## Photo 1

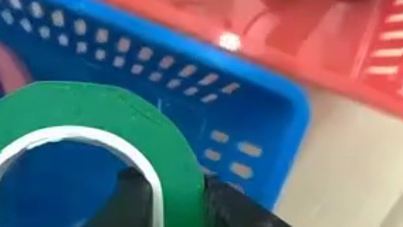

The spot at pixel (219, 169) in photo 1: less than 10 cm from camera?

no

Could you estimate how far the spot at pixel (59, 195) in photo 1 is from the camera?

18.8 cm

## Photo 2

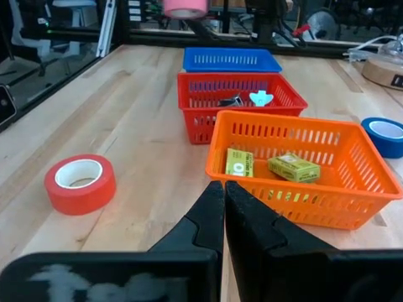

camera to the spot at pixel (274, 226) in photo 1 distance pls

8.0 cm

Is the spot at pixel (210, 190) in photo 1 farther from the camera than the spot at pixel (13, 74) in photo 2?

no

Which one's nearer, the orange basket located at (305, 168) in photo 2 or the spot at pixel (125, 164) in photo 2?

the orange basket located at (305, 168) in photo 2

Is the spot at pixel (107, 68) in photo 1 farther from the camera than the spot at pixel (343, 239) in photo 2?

no

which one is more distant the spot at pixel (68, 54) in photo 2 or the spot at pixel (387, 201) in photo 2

the spot at pixel (68, 54) in photo 2

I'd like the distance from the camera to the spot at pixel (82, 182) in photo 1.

19.0 cm

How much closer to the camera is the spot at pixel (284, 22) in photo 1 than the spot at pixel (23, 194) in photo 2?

5.7 cm

